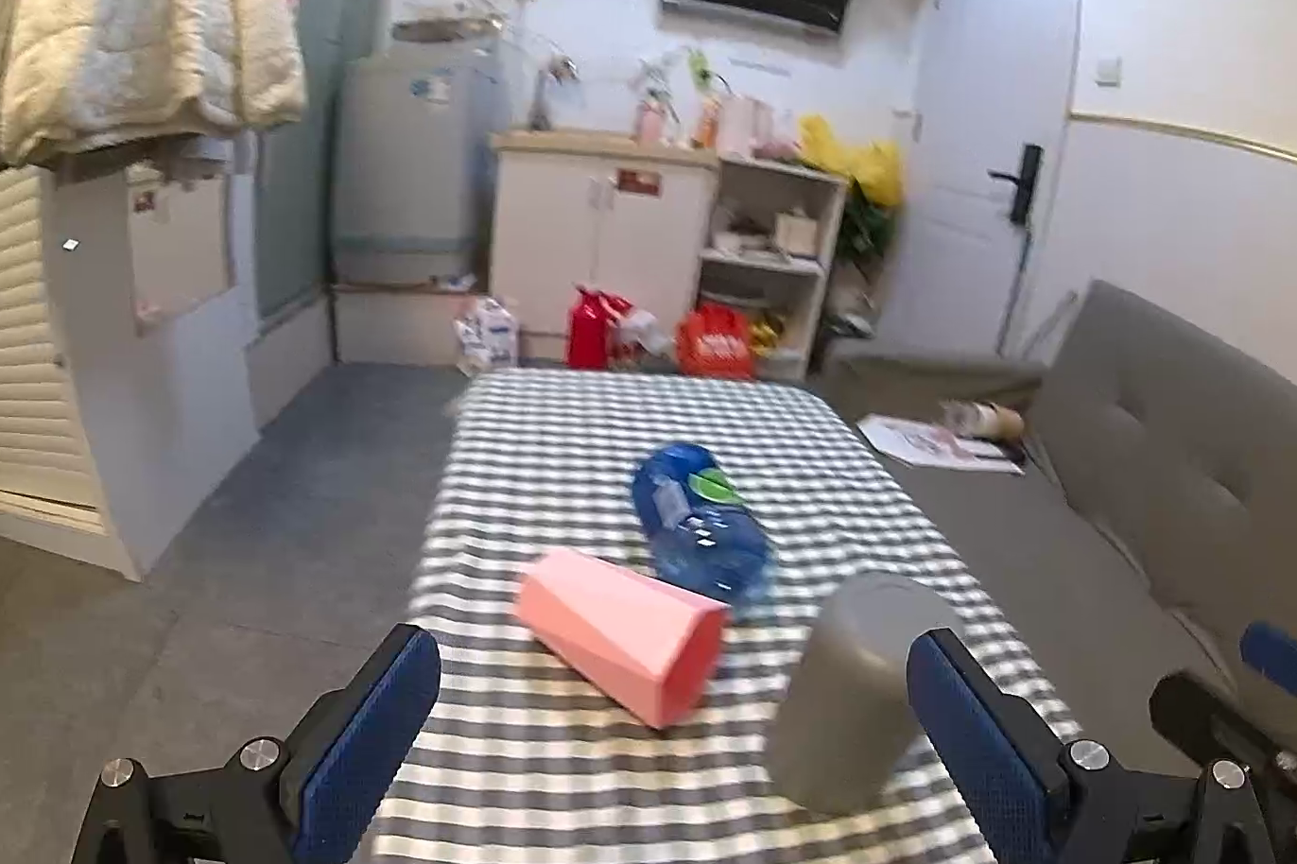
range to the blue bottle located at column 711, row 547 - 31.7 centimeters
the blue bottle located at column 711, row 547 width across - 6.1 centimeters
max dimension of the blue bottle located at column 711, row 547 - 10.8 centimeters
